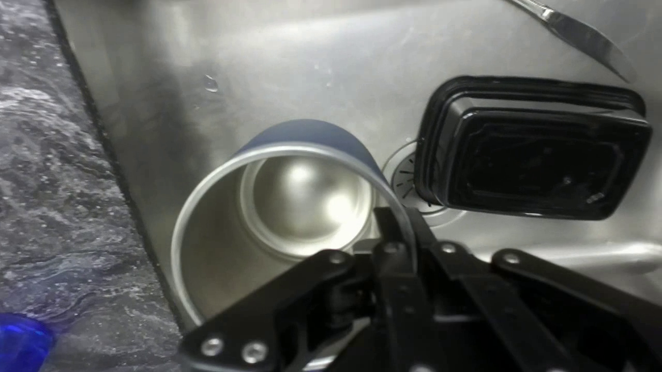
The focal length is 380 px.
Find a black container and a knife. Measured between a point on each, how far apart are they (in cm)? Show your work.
Black container: pixel (535, 154), depth ≈ 35.3 cm
Knife: pixel (584, 41), depth ≈ 35.6 cm
Gap in the image plane ≈ 11.6 cm
Depth gap = 35.6 − 35.3 = 0.3 cm
Total distance = √(gap in the image plane² + depth gap²) = √(11.6² + 0.3²) = 11.6 cm
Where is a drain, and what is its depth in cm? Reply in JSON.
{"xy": [403, 180], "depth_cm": 43.1}
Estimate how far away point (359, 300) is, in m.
0.124
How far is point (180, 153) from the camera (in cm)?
40.6
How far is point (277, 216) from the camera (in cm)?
22.6
